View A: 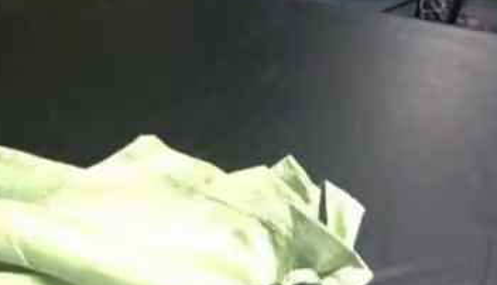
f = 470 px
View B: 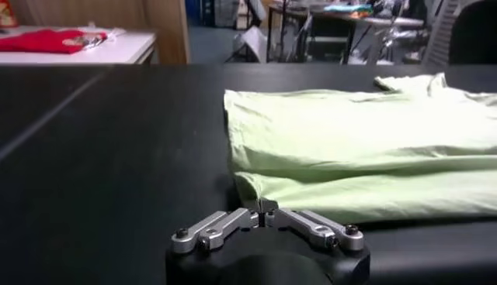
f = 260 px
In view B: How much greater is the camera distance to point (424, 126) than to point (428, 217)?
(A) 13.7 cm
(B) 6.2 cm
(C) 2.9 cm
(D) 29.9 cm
A
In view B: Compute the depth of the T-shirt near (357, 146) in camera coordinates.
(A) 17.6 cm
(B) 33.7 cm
B
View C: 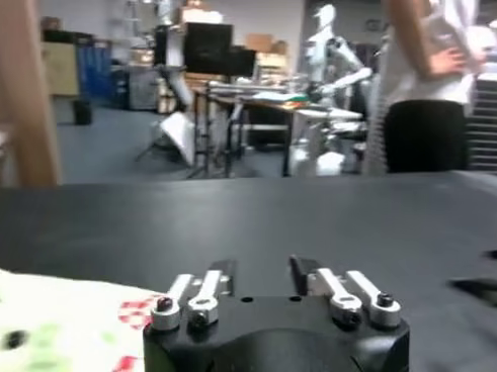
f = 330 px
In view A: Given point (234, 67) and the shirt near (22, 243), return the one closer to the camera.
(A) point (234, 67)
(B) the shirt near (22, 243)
B
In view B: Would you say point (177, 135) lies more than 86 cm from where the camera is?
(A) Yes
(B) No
B
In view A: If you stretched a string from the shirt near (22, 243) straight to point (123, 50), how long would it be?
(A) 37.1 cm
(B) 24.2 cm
B
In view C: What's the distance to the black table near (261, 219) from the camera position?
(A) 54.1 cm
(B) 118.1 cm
A
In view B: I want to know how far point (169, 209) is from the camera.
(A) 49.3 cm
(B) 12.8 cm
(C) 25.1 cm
C
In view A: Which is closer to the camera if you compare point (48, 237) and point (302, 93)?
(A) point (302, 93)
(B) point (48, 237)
B
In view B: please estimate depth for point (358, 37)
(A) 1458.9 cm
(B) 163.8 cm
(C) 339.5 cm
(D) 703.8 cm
C
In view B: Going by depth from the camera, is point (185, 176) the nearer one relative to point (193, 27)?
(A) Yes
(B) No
A
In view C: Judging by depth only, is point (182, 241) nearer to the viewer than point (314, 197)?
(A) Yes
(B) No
A
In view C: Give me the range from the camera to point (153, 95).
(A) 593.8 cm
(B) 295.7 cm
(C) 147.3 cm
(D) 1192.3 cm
A
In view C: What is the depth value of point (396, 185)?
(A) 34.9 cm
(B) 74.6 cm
B
